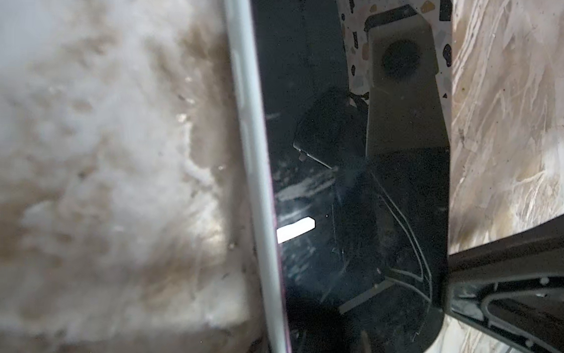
* **the point at (559, 167) or the phone case near (242, 85) farther away:** the point at (559, 167)
* **the point at (171, 144) compared to the point at (460, 296), nearer:** the point at (171, 144)
* **nearer to lens (the point at (280, 136) / the point at (505, 111)):** the point at (280, 136)
